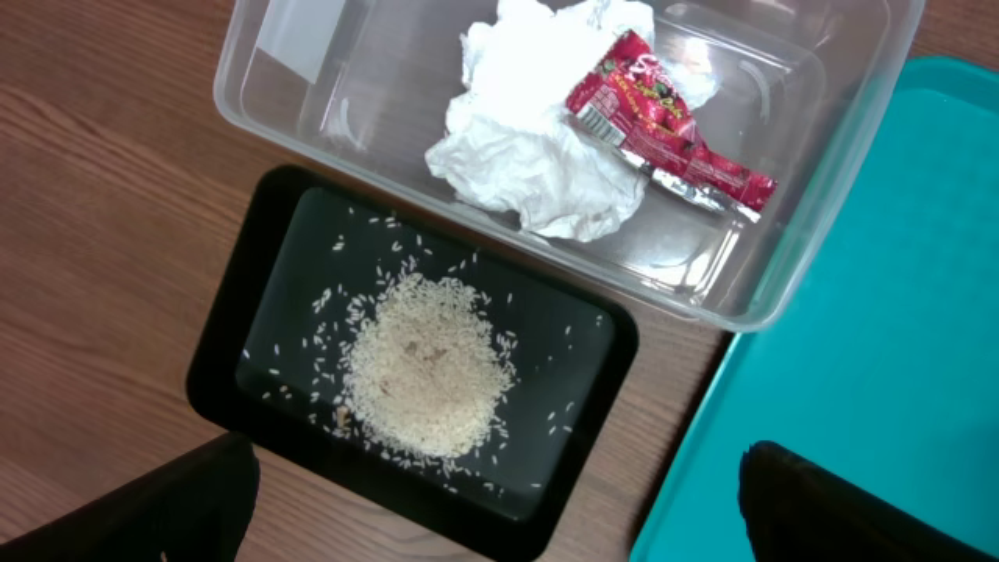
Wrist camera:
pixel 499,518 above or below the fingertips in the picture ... below
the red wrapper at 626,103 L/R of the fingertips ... right
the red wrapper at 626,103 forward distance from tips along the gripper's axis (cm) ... 26
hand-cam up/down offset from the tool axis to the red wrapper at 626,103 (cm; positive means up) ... +3
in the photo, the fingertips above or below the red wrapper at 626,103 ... below
